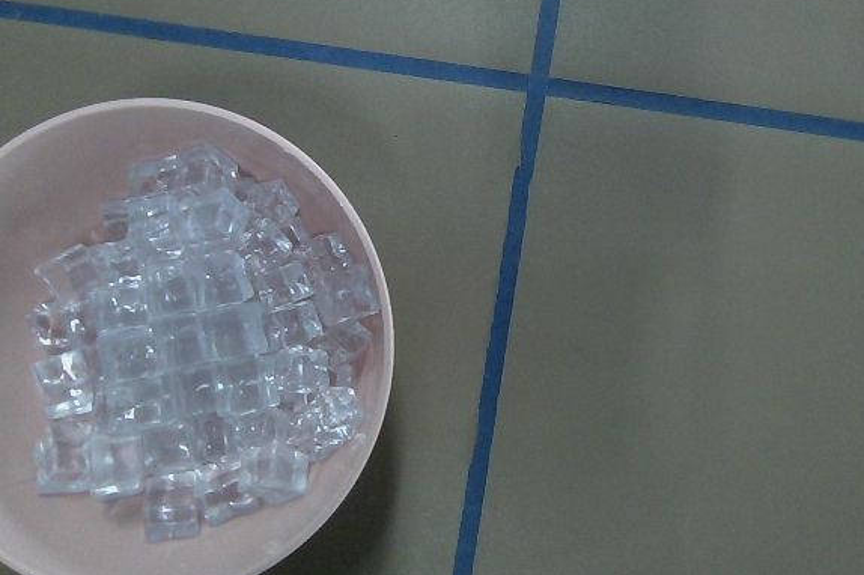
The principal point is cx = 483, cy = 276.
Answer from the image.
### Locate the ice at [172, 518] in 3D relative to the camera. Output x, y, z in inches, where the axes are x right, y down, z forward.
-5.6, 4.4, 12.5

